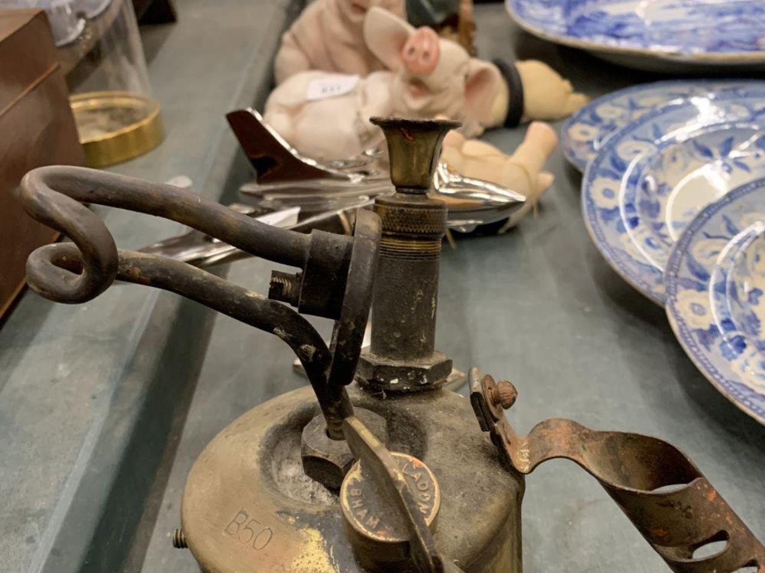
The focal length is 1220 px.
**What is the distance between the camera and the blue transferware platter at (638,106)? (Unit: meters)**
Approximately 0.786 m

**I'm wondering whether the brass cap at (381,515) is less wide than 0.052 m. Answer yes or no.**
Yes

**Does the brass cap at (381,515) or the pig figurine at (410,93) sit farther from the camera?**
The pig figurine

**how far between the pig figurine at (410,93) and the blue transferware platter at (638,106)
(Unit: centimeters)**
Approximately 16.4 cm

